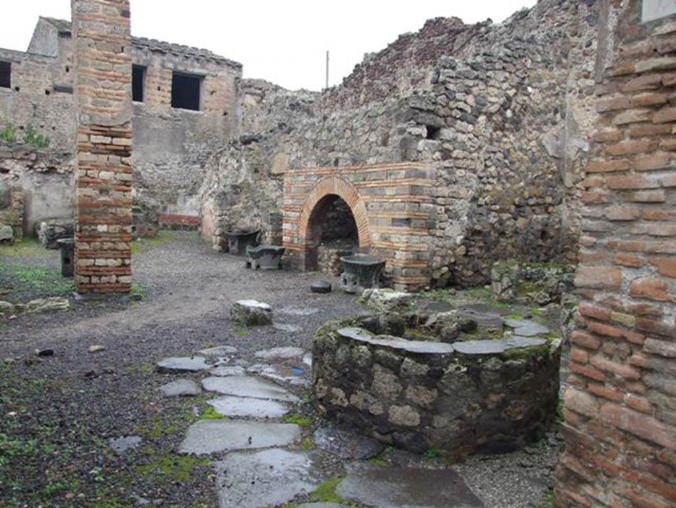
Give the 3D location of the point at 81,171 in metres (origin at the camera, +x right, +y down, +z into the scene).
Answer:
(-3.30, -1.06, 7.40)

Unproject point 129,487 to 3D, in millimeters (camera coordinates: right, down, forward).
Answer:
(-1030, 1152, 2844)

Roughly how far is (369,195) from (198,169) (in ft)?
52.2

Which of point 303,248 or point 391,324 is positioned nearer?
point 391,324

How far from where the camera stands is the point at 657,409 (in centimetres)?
232

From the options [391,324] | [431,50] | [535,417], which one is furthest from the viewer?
[431,50]

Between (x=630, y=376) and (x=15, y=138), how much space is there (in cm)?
2319

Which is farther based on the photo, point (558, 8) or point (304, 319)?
point (558, 8)

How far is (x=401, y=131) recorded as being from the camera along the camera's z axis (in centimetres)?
871

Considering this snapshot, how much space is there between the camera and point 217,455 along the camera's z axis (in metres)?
3.27

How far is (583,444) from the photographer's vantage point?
2.60m

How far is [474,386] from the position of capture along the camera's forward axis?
3.39 meters

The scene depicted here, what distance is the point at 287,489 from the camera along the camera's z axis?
294 cm

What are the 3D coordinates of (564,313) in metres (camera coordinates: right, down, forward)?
(2.30, 0.60, 5.82)

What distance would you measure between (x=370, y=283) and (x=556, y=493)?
6.23 m

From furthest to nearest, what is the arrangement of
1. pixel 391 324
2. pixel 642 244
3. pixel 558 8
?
pixel 558 8
pixel 391 324
pixel 642 244

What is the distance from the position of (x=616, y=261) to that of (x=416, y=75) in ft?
42.7

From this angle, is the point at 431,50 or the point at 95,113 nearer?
the point at 95,113

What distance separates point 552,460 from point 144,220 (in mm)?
13775

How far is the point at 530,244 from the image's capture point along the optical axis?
32.9 feet

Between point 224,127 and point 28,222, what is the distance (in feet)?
38.5

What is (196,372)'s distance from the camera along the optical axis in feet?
15.8

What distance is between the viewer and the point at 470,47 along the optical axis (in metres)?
13.1
